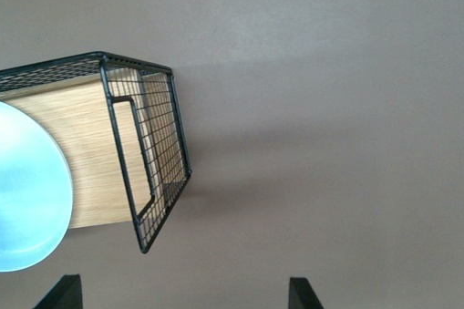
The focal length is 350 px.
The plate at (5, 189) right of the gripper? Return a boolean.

False

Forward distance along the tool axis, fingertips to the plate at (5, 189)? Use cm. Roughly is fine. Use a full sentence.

Looking down the gripper's axis, the fingertips are behind the plate at (5, 189) by 21 centimeters.

